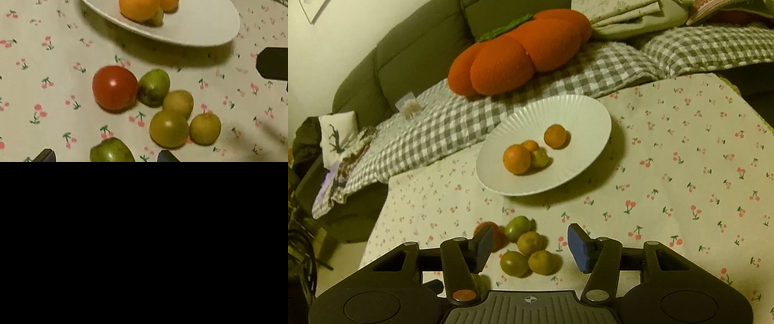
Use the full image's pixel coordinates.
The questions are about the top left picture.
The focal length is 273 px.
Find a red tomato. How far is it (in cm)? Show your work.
Position in the image: (114, 88)
Endpoints: (92, 89), (138, 89)
Apparent span = 138 − 92 = 46 px
Real span ≈ 3.7 cm
Depth = focal length × real span ÷ apparent span = 273 × 3.7 ÷ 46 = 22.0 cm
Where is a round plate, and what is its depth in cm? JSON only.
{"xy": [201, 27], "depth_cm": 30.7}
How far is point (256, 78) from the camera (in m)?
0.294
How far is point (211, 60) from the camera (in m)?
0.299
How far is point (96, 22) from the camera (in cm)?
29.9
